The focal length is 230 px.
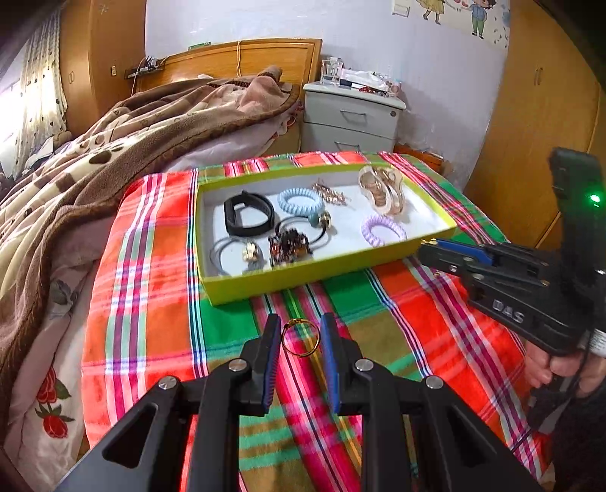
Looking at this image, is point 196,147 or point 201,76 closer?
point 196,147

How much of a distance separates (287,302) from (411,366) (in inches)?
4.53

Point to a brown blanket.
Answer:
(95, 151)

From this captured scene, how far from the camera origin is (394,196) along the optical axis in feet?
0.83

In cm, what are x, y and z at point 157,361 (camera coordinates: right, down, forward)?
(-10.8, 7.7, 14.1)

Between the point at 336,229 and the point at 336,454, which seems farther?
the point at 336,229

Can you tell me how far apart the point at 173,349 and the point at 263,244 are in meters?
0.13

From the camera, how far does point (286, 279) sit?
0.18m

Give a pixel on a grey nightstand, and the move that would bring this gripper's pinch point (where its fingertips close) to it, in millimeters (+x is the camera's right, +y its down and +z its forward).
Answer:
(352, 117), offset (208, -592, 642)

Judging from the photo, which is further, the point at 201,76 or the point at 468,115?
the point at 201,76

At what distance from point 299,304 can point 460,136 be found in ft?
4.78

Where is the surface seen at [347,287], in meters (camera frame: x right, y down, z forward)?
(0.042, 0.024, 0.205)

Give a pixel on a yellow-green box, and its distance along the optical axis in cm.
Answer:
(288,282), 18.9 cm

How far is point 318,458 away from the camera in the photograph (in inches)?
4.34

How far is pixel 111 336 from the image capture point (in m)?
0.14

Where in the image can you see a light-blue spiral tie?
(301,201)

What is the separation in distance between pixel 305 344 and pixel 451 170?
4.425 feet

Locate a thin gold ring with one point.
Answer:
[303, 353]

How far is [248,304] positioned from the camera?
18.6cm

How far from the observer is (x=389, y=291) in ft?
0.67

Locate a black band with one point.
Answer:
[246,214]

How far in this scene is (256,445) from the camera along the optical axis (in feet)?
0.37

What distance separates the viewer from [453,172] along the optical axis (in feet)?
3.77
